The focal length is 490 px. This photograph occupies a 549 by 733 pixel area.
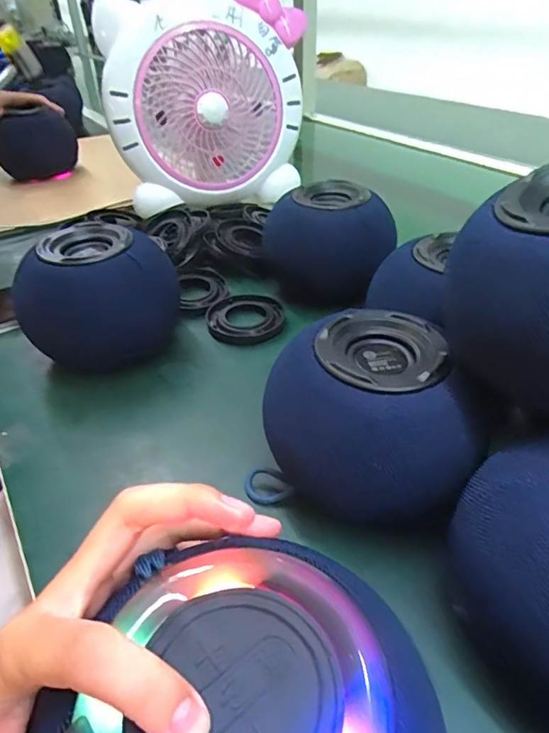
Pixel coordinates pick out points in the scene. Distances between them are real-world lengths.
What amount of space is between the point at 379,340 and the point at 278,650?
0.187 metres

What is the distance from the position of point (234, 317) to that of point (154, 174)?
263 millimetres

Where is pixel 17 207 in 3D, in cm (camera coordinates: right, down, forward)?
(-40.7, -25.2, 77.0)

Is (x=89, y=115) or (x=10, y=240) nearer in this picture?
(x=10, y=240)

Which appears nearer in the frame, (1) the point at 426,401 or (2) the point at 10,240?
(1) the point at 426,401

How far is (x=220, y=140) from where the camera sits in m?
0.666

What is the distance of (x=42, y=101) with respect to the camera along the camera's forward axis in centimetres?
73.5

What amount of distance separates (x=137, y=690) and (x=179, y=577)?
0.046 meters

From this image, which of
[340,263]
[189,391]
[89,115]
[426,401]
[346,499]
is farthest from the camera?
[89,115]

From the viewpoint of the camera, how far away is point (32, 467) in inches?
13.60

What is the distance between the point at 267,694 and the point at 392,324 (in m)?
0.210

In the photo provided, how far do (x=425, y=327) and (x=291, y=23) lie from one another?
21.99 inches

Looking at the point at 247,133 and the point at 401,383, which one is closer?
the point at 401,383

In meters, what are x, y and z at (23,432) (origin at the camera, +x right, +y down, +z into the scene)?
(-0.189, 0.050, 0.368)

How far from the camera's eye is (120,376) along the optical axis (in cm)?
41.1

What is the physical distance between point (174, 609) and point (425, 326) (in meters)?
0.208

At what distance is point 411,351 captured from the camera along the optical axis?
28.6cm

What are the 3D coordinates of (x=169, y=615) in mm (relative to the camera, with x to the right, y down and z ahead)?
(-35, 82, 160)

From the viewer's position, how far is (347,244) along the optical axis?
0.519 m

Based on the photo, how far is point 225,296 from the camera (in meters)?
0.500

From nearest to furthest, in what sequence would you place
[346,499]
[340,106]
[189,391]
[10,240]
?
[346,499] → [189,391] → [10,240] → [340,106]

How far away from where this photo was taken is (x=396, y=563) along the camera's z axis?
277 mm

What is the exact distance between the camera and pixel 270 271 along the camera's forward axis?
0.561m
